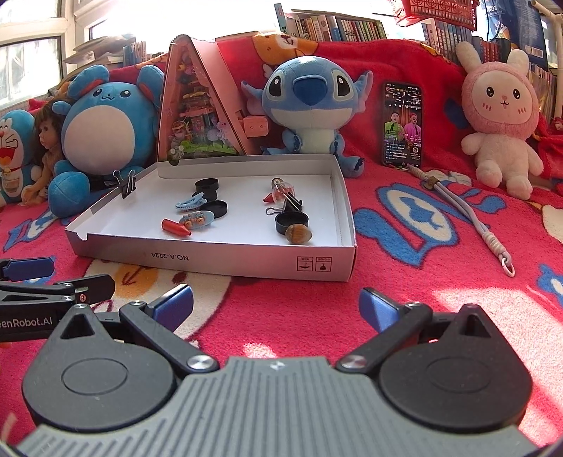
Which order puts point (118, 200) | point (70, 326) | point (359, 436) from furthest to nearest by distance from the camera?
point (118, 200)
point (70, 326)
point (359, 436)

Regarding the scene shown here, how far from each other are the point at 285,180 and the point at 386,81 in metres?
0.271

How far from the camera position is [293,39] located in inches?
15.60

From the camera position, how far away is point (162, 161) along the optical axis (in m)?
0.414

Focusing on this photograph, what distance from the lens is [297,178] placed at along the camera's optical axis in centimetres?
37.2

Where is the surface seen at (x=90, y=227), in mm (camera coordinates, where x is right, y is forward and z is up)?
(-225, 256, -4)

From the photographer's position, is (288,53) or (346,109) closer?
(346,109)

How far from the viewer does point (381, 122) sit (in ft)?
1.381

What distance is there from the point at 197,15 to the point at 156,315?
0.772 meters

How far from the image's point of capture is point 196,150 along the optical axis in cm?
39.7

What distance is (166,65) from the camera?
320 mm

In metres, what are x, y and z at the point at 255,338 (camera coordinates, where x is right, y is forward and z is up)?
(-0.015, 0.160, -0.075)

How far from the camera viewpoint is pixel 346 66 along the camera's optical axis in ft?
1.306

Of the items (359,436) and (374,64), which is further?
(374,64)

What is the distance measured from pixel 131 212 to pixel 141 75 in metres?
0.254

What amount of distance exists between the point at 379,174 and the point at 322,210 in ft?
0.513

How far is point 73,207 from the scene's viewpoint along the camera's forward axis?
30.9 centimetres

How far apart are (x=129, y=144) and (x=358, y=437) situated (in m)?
0.460

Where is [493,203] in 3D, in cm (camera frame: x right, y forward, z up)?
(31.0, 28.3, 3.0)

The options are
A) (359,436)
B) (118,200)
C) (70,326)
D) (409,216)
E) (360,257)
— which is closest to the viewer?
(359,436)

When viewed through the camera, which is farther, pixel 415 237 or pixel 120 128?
pixel 120 128

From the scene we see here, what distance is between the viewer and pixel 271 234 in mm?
259

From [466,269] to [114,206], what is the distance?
0.414 metres
